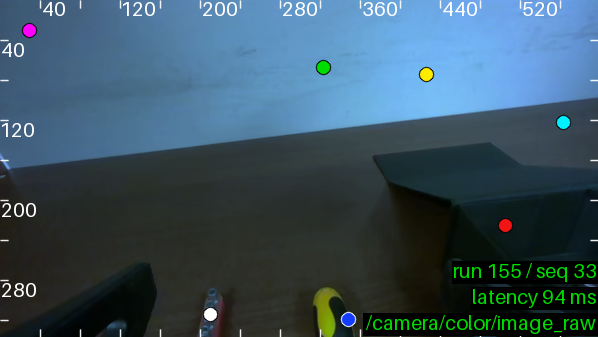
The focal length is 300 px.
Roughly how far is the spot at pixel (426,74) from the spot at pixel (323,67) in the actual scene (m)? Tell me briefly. About 0.209 m apart.
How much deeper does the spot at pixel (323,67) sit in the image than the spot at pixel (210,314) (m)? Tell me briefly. 0.315 m, approximately.
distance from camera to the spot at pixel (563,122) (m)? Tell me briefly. 0.576 m, roughly.
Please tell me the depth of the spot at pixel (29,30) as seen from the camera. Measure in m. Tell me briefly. The camera is 0.514 m from the spot at pixel (29,30).
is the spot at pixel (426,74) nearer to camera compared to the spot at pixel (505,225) Nope.
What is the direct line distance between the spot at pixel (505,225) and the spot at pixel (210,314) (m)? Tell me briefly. Straight line: 0.279 m.
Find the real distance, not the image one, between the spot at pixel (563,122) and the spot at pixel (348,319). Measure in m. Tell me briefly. Looks like 0.610 m.
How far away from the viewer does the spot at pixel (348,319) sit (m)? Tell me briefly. That's 0.242 m.
